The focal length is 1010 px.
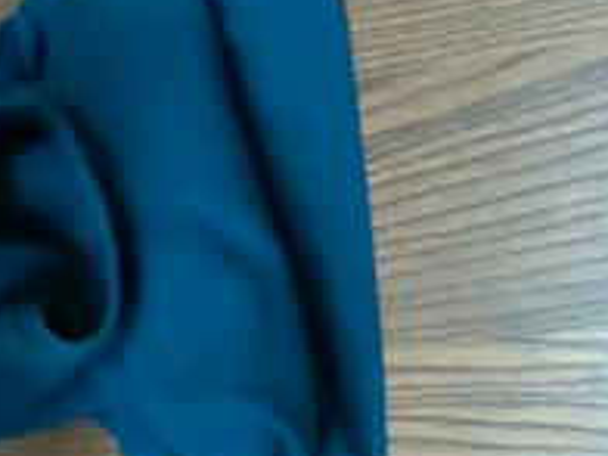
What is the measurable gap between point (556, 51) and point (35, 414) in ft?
0.956

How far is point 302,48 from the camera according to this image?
465mm

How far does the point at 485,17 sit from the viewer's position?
42.6 cm

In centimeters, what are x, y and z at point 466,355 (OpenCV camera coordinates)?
(7.1, 5.4, 42.6)

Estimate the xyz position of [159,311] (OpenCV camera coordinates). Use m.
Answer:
(-0.060, 0.036, 0.450)

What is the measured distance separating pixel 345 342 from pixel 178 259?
0.081 meters

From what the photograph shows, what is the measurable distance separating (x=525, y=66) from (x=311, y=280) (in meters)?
0.135

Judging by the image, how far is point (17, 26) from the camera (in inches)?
20.60

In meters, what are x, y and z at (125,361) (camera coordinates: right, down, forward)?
(-0.076, 0.059, 0.466)

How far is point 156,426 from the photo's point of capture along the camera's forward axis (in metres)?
0.458

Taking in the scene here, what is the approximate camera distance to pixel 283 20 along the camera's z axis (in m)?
0.469

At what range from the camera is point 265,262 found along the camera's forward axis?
43.2 centimetres

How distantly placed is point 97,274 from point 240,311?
0.247ft

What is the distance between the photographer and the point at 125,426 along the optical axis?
0.478 meters

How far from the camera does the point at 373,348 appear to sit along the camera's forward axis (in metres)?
0.446

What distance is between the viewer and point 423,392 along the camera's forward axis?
435mm
